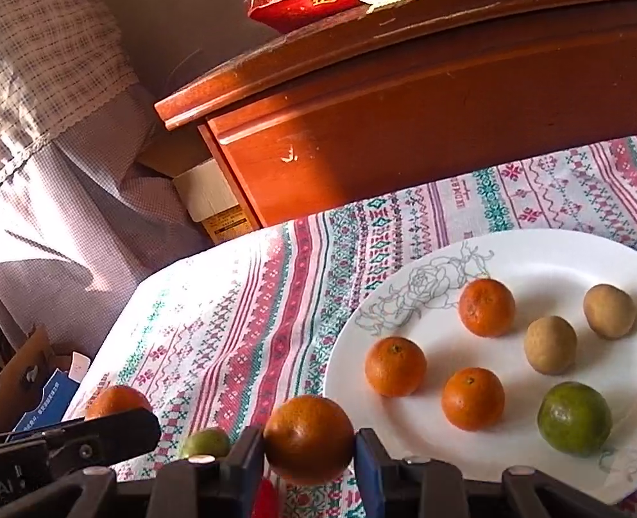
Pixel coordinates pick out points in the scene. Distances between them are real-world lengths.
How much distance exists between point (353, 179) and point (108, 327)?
1.399 feet

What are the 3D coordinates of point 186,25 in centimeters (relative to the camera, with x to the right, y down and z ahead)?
(-22.9, -42.4, 76.2)

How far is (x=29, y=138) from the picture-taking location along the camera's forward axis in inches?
20.32

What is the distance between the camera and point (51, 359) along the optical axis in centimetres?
61.2

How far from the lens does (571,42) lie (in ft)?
1.018

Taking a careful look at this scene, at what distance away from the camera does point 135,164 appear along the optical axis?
2.026 feet

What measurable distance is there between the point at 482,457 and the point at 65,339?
627 millimetres

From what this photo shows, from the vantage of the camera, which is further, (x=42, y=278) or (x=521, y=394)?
(x=42, y=278)

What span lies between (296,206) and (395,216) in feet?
0.337

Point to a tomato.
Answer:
(265,502)

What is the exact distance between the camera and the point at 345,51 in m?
0.346

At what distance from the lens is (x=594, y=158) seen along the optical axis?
0.340 m

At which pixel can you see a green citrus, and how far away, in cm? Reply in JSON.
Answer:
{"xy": [574, 418], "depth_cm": 16.0}

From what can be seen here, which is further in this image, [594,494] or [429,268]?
[429,268]

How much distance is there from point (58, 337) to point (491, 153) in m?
0.617

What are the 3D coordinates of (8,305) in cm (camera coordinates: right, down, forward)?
(-46.2, 5.4, 60.3)

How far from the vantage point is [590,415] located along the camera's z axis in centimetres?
15.7

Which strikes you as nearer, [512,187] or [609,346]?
[609,346]

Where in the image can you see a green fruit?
(205, 444)

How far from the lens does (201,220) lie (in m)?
0.652
